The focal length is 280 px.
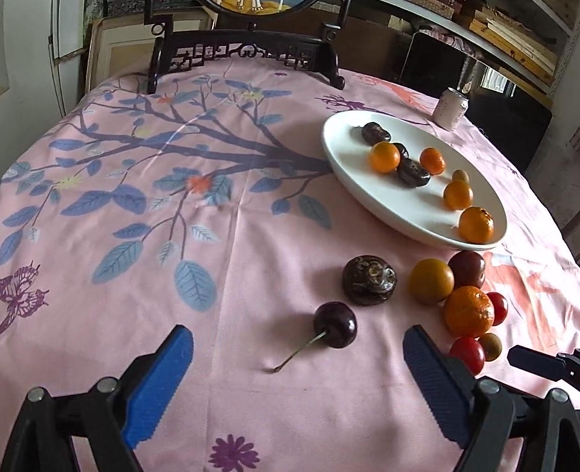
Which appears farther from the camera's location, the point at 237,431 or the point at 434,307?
the point at 434,307

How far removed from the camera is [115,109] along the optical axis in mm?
342

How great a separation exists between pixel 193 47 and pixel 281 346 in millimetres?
523

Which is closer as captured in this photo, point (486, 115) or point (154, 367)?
point (154, 367)

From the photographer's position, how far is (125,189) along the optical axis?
234mm

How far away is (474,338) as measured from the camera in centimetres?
17.2

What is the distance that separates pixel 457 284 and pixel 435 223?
8.6 centimetres

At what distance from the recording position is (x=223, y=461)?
112 millimetres

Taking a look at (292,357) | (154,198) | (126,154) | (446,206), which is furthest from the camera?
(446,206)

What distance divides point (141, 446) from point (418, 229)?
9.81 inches

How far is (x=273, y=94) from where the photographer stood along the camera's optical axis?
0.42 meters

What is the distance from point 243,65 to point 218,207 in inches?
17.40

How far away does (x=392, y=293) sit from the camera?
0.21m

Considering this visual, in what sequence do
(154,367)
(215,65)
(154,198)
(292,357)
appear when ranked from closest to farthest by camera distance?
1. (154,367)
2. (292,357)
3. (154,198)
4. (215,65)

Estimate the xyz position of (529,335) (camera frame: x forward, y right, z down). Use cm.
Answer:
(20.5, 25.3, 10.2)

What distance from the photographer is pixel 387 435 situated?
135 millimetres

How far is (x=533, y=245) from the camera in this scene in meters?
0.31

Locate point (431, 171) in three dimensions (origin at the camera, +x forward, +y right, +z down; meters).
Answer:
(0.336, 0.187, -0.087)

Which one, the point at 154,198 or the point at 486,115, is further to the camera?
the point at 486,115

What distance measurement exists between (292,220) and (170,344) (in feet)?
0.55

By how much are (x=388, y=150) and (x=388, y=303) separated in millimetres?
177

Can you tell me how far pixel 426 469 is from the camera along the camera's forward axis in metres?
0.12

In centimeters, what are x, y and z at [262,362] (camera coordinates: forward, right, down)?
(15.9, -1.7, 7.6)
